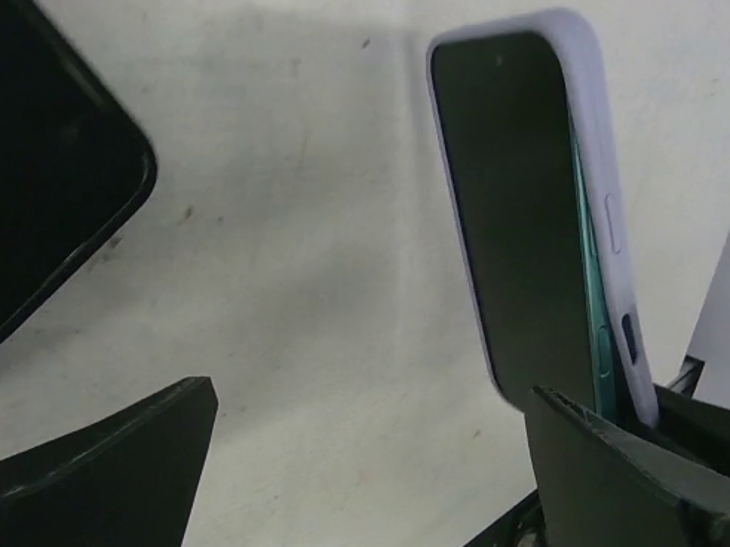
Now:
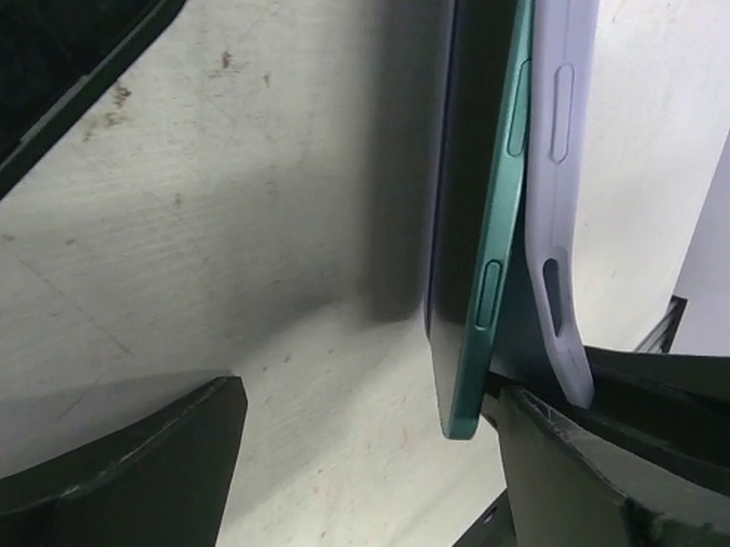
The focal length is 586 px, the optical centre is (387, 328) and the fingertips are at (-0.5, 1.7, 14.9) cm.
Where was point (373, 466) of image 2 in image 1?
[329, 498]
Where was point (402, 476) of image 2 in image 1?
[361, 509]
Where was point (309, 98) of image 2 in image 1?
[255, 229]
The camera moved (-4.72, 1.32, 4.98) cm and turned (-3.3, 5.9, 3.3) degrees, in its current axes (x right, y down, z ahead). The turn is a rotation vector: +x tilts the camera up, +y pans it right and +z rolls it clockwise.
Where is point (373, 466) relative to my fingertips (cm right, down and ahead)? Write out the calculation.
Same point in image 1: (329, 498)
Lens distortion: small
Without the rotation = (329, 498) rotated by (3.3, -5.9, -3.3) degrees = (278, 469)
Disparity in x = 278 − 373 = -95 px
Pixels from centre = 278 − 387 = -109 px
Depth = (focal length × move right − pixels from centre × move ahead) / disparity = (586 × (-4.72) − (-109) × 4.98) / (-95) = (-2765.92 − (-542.82)) / (-95) = -2223.1 / (-95) = 23.4 cm
Right of the camera = (x − centre x) × depth / focal length = (373 − 387) × 23.4 / 586 = -0.6 cm
Down from the camera = (y − centre y) × depth / focal length = (466 − 328) × 23.4 / 586 = 5.5 cm
From the fingertips = (right, down, depth) − fingertips = (-0.6, 5.5, 23.4) − (-0.5, 1.7, 14.9) = (-0.1, 3.8, 8.5) cm
Between the fingers? no
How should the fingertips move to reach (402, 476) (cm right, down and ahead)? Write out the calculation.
Same point in image 1: (361, 509)
Lens distortion: small
Without the rotation = (361, 509) rotated by (3.3, -5.9, -3.3) degrees = (310, 477)
Disparity in x = 310 − 402 = -92 px
Pixels from centre = 310 − 387 = -77 px
Depth = (focal length × move right − pixels from centre × move ahead) / disparity = (586 × (-4.72) − (-77) × 4.98) / (-92) = (-2765.92 − (-383.46)) / (-92) = -2382.46 / (-92) = 25.9 cm
Right of the camera = (x − centre x) × depth / focal length = (402 − 387) × 25.9 / 586 = 0.7 cm
Down from the camera = (y − centre y) × depth / focal length = (476 − 328) × 25.9 / 586 = 6.5 cm
From the fingertips = (right, down, depth) − fingertips = (0.7, 6.5, 25.9) − (-0.5, 1.7, 14.9) = (1.2, 4.8, 11.0) cm
Between the fingers? no
